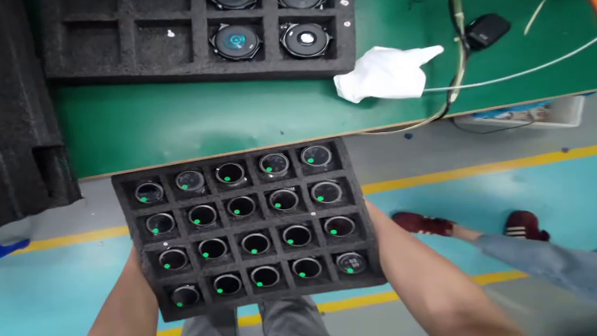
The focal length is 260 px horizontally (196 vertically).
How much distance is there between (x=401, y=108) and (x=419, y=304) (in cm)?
30.8

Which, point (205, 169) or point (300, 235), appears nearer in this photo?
point (205, 169)

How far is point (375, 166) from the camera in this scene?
1.28 m

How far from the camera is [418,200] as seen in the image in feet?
4.50

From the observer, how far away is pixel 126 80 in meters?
0.22

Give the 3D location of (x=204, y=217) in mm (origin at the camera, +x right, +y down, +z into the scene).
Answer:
(-148, 105, 388)

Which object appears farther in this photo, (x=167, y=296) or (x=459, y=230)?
(x=459, y=230)

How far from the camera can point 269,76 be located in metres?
0.27

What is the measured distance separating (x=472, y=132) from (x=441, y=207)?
437 millimetres

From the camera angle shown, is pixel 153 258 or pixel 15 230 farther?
pixel 15 230

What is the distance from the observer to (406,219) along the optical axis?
4.160ft

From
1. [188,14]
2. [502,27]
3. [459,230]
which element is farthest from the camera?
[459,230]

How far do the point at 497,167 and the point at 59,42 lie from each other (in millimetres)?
1516

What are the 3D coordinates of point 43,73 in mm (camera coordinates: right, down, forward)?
(-247, -123, 183)

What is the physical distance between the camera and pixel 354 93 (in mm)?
314

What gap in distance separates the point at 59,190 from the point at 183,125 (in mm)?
164

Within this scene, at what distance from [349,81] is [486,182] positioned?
1279 millimetres

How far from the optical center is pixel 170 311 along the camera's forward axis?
387mm

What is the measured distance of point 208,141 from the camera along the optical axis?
0.29 meters

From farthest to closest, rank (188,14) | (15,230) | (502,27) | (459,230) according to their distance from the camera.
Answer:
(459,230)
(15,230)
(502,27)
(188,14)

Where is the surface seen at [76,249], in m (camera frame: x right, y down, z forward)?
(-0.909, 0.459, 0.877)

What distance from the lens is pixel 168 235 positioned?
0.37 m

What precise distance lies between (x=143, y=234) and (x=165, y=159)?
18.5cm
